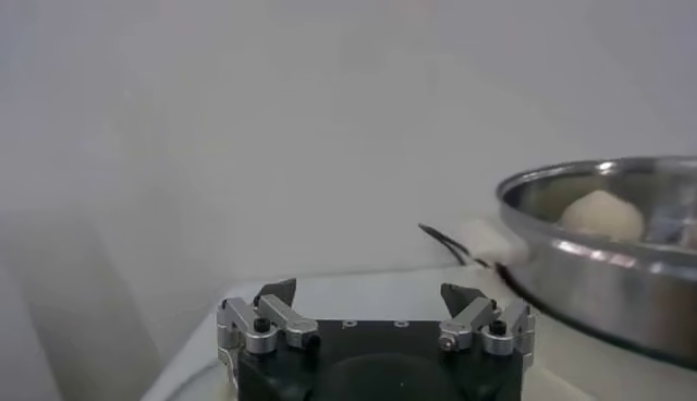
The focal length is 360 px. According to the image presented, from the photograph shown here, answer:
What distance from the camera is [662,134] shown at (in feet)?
1.890

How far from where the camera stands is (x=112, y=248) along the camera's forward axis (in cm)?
69.5

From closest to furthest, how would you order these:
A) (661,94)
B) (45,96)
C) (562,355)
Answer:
(562,355) < (661,94) < (45,96)

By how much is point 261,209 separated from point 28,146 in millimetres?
439

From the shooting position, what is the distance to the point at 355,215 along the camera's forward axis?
2.175ft

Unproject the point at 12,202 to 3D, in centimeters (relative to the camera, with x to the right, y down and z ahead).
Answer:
(-64.3, 0.0, 67.5)

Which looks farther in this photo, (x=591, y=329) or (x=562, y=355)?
(x=562, y=355)

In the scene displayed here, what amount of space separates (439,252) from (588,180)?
0.304 meters

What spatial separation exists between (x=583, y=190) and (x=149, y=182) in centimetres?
69.1

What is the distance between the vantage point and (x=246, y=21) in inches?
23.02

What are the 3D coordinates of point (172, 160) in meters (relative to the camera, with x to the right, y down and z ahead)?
(-0.323, -0.075, 0.648)

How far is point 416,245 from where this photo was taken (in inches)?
26.53

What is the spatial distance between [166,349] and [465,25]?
83.4cm

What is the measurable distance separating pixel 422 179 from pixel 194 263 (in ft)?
1.527

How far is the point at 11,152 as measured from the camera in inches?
25.62

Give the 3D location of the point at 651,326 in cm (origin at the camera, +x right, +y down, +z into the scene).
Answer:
(19.2, 7.9, 22.6)

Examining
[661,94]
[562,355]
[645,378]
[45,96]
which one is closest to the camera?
[645,378]

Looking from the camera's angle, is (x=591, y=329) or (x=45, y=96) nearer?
(x=591, y=329)

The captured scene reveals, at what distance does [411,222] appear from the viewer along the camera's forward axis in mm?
662

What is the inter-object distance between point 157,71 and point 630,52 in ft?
2.487

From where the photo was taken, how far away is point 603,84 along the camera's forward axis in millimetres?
553

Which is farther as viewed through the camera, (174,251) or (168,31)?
(174,251)

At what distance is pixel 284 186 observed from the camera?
2.146 ft
